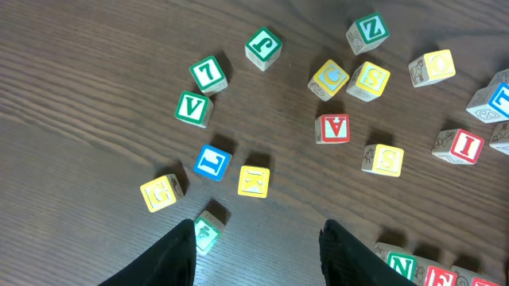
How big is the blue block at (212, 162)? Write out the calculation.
Actual size: about 3.1 cm
Opposite edges: (198, 156), (226, 168)
Size in the image = sqrt((226 - 198)^2 + (168 - 156)^2) = 30 px
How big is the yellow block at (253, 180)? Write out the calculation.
Actual size: about 3.1 cm
Opposite edges: (251, 196), (255, 166)
Size in the image = sqrt((255 - 251)^2 + (196 - 166)^2) = 30 px
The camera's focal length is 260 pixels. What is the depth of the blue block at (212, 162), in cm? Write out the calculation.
Depth = focal length * actual size / size in the image = 260 * 3.1 / 30 = 26.9 cm
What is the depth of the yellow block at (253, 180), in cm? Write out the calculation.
Depth = focal length * actual size / size in the image = 260 * 3.1 / 30 = 26.9 cm
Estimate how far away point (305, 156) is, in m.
0.30
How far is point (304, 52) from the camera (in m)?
0.31
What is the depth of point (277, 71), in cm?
30.4
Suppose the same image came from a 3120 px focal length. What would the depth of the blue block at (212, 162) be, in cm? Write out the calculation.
Depth = focal length * actual size / size in the image = 3120 * 3.1 / 30 = 322.4 cm
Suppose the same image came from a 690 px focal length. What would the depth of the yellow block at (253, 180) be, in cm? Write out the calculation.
Depth = focal length * actual size / size in the image = 690 * 3.1 / 30 = 71.3 cm
